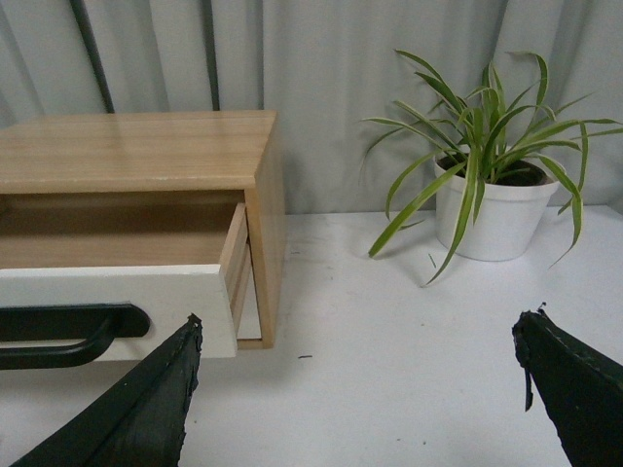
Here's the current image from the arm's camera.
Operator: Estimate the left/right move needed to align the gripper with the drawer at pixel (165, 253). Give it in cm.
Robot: Best guess: 15.0 cm to the left.
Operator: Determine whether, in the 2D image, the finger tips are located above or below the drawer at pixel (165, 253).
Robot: In the 2D image, the finger tips are below the drawer at pixel (165, 253).
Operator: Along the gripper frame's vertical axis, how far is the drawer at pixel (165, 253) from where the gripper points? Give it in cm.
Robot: Shift 13.1 cm down.
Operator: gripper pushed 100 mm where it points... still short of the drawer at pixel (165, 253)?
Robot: Yes
